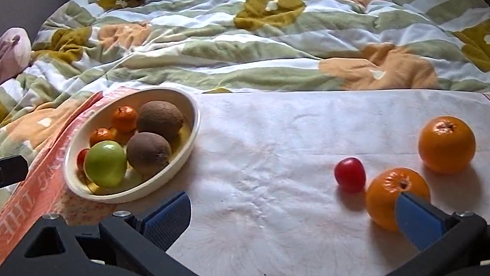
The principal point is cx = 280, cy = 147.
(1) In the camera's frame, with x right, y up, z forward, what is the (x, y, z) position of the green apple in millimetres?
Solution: (-204, -49, 323)
